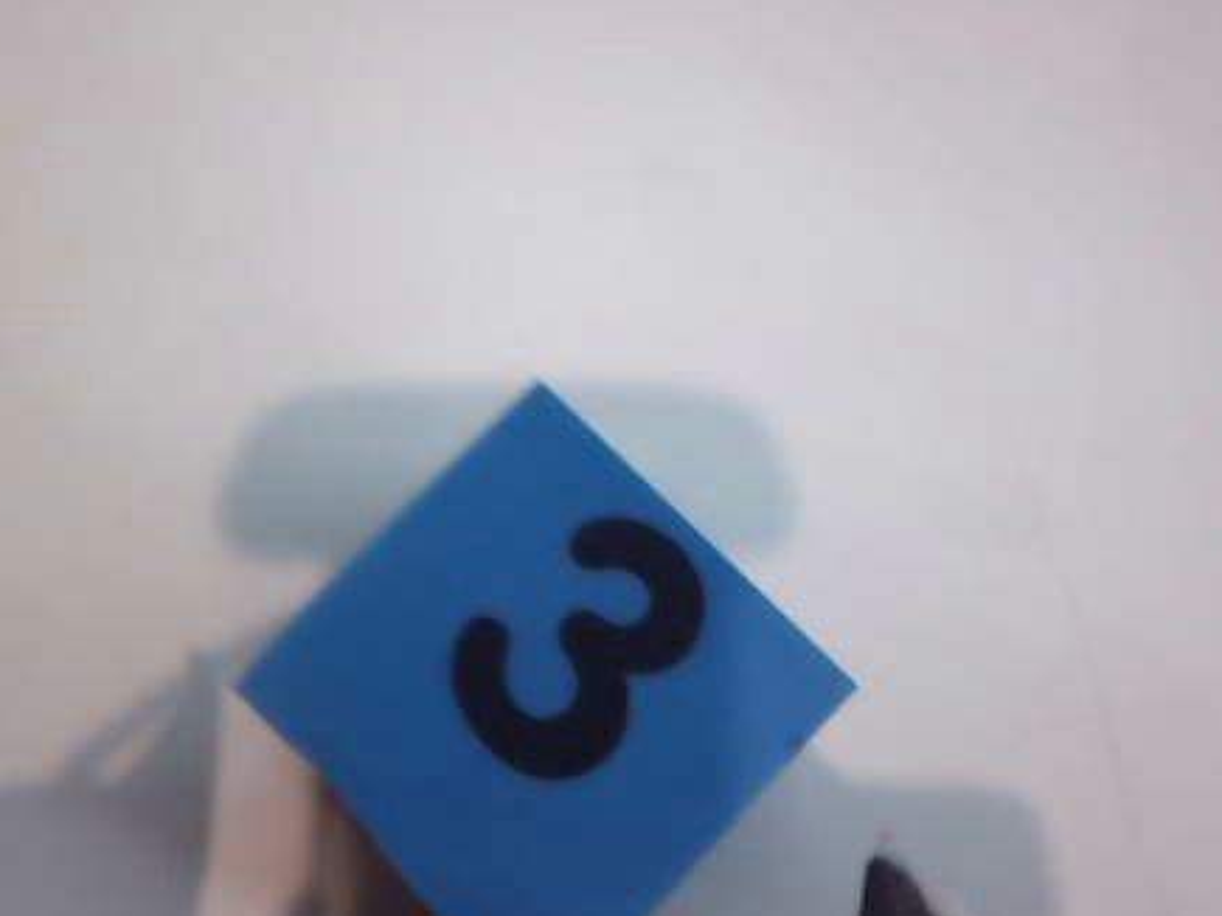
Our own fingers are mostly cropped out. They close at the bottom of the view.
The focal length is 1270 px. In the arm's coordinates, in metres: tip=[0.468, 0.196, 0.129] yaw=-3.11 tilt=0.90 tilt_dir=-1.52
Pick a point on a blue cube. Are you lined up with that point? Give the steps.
Blue cube: pixel (552, 695)
Where the gripper would land if lowered straight down: (434, 878)
Error right in the image ≈ 0.013 m
Error up in the image ≈ 0.020 m
Image right, in the arm's axes = (cos(yaw), sin(yaw)) = (cos(-3.11), sin(-3.11)) = (-1.000, -0.032)
Image up, in the arm's axes = (-sin(yaw), cos(yaw)) = (0.032, -1.000)
Move = error right × image right + error up × image up = 0.013 × (-1.000, -0.032) + 0.020 × (0.032, -1.000) = (-0.012, -0.020) m
New position = tip + move = (0.468, 0.196) + (-0.012, -0.020) = (0.456, 0.176) m
Distance to move = √((-0.012)² + (-0.020)²) = 0.023 m
Lined up (within 0.02 m)? 0.023 ≥ 0.02, so no
